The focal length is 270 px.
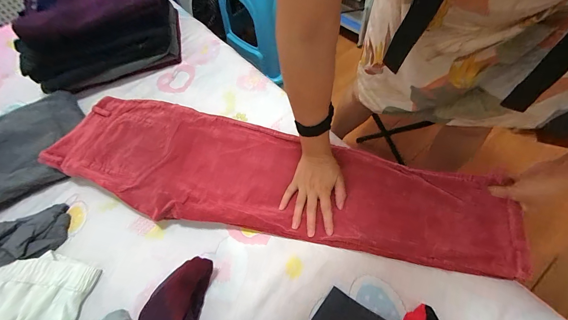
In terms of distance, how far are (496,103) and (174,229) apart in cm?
66.3

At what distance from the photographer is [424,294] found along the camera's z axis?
0.429 meters

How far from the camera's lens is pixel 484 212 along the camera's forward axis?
472mm

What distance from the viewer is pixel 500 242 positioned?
0.440 m

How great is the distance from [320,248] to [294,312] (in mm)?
109

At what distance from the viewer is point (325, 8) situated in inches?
12.59

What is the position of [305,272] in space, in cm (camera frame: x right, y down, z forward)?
(3.6, 19.0, 46.2)

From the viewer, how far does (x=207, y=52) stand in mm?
771

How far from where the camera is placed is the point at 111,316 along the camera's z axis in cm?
43.6

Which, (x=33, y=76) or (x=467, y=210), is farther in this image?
(x=33, y=76)

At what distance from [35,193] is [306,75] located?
0.646 m

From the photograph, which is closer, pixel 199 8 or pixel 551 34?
pixel 551 34

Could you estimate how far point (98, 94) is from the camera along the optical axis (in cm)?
71.9

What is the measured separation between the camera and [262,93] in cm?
66.4

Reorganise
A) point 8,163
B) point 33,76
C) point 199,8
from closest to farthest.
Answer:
point 8,163
point 33,76
point 199,8

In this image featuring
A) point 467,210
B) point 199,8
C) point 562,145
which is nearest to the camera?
point 467,210

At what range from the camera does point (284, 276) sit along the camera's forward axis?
18.24 inches

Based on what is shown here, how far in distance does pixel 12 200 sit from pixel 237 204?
1.638ft

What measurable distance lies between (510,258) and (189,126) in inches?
24.97

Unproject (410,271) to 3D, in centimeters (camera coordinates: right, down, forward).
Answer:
(20.7, 18.2, 44.6)

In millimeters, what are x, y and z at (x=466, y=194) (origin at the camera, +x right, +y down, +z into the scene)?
(331, 62, 495)

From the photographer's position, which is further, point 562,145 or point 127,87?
point 562,145

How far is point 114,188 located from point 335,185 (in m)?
0.438
